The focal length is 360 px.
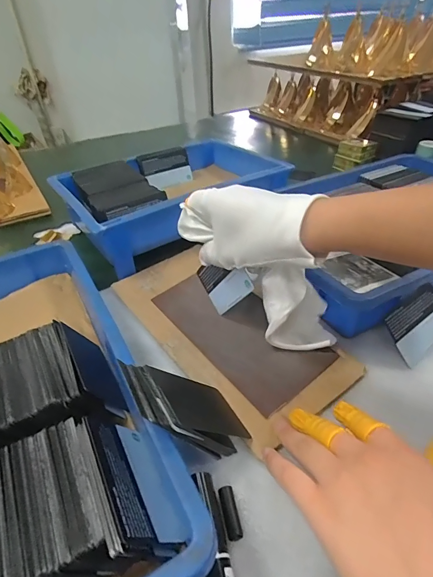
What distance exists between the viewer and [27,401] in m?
0.255

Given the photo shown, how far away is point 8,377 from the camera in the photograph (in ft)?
0.889

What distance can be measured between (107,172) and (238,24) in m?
1.632

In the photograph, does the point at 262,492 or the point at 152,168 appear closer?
the point at 262,492

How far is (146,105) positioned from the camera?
4.585ft

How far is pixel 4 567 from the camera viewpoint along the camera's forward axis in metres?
0.179

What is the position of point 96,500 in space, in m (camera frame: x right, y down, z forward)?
(-0.067, 0.118, 0.201)

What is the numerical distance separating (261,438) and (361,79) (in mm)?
767

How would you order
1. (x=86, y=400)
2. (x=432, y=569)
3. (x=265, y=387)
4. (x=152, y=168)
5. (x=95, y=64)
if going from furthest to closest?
1. (x=95, y=64)
2. (x=152, y=168)
3. (x=265, y=387)
4. (x=86, y=400)
5. (x=432, y=569)

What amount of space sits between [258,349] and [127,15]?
1328 millimetres

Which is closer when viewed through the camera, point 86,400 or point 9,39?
point 86,400

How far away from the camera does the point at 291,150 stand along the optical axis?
944mm

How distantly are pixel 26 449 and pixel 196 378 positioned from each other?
5.63 inches

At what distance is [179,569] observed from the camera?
17.0 centimetres

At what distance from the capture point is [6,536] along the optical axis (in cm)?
19.0

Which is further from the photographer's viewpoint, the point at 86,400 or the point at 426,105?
the point at 426,105

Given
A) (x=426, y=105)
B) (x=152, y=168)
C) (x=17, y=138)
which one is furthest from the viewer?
(x=17, y=138)

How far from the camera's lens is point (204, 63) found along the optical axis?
1.684m

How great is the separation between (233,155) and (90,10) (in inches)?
38.33

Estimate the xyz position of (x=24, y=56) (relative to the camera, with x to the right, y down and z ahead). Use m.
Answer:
(-0.737, -0.889, 1.383)

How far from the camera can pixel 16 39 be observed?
132.4 centimetres

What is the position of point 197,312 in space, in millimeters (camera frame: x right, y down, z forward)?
(-21, 26, 394)

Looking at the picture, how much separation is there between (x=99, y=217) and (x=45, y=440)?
27.0 centimetres
